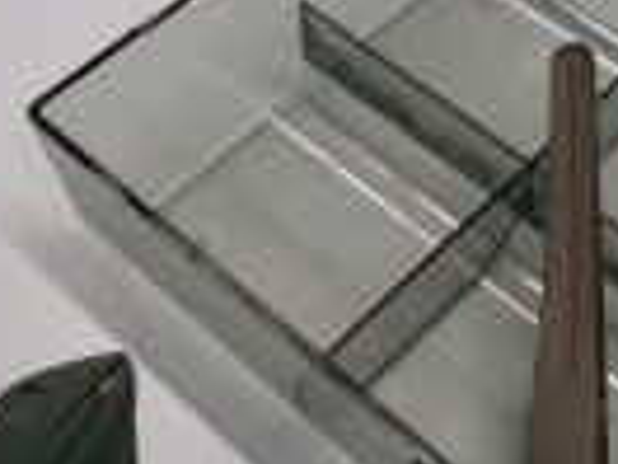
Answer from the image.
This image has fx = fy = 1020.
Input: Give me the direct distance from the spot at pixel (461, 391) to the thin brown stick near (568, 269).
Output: 3 centimeters
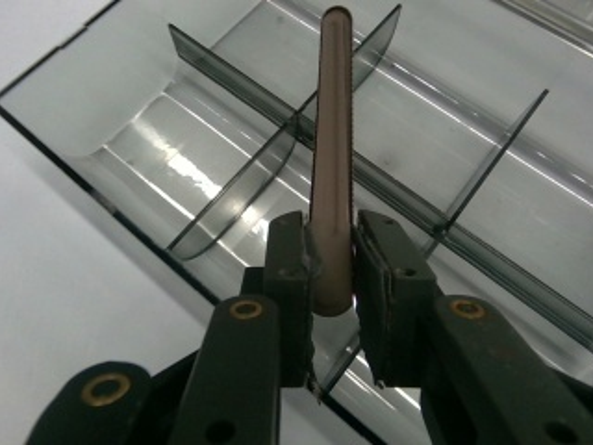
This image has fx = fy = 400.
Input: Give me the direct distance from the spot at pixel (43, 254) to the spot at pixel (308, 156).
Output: 10 centimeters
